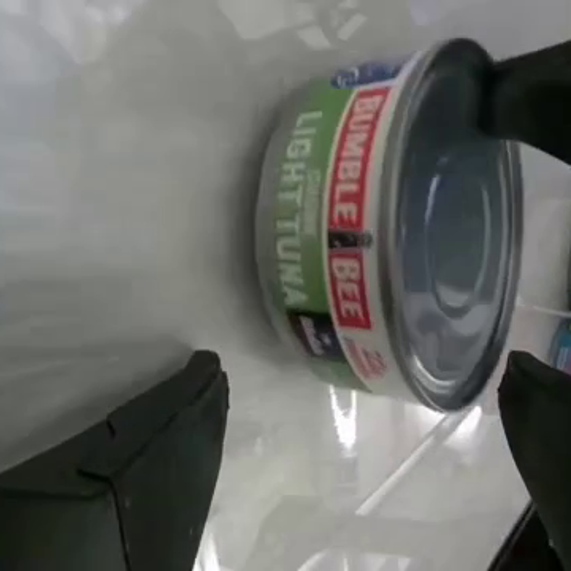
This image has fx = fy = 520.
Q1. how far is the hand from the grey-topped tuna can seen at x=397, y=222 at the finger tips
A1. 35 mm

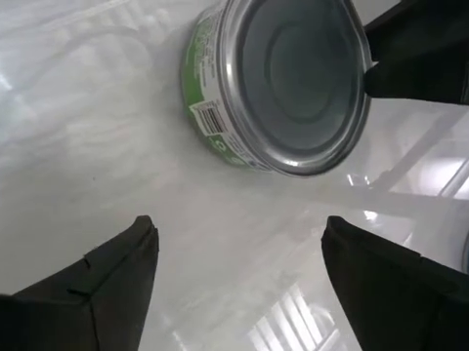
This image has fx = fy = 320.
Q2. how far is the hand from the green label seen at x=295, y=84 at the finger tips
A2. 68 mm

